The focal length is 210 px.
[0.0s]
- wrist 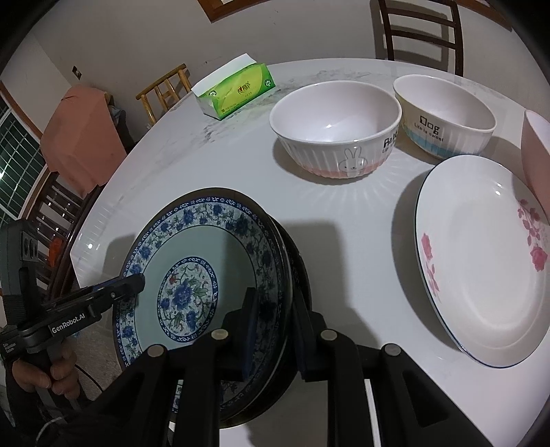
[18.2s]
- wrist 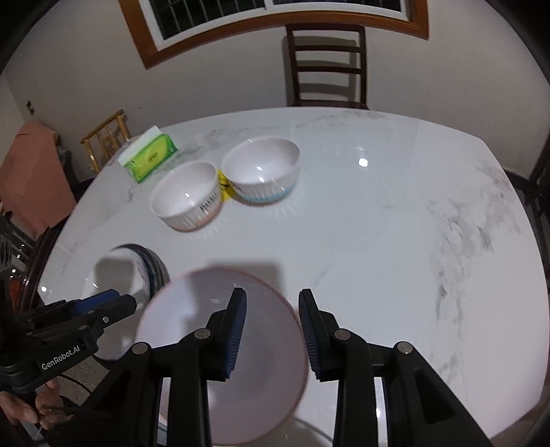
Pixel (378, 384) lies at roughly 15.9cm from the camera.
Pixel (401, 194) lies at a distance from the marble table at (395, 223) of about 6.4cm.
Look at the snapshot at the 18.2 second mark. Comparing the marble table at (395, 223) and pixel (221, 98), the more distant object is pixel (221, 98).
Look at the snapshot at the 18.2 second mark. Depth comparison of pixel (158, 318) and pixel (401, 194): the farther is pixel (401, 194).
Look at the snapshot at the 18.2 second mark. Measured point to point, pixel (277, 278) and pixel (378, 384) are 17.2cm apart.
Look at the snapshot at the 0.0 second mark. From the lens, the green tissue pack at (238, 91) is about 30.1cm away.
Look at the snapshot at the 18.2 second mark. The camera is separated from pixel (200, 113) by 107.2cm.
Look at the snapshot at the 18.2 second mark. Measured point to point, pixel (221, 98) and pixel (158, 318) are 120.3cm apart.
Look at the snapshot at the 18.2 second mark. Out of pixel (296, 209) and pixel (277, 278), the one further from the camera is pixel (296, 209).
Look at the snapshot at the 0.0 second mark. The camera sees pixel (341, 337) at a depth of 7.4cm.
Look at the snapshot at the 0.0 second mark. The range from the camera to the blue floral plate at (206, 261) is 16.5cm.
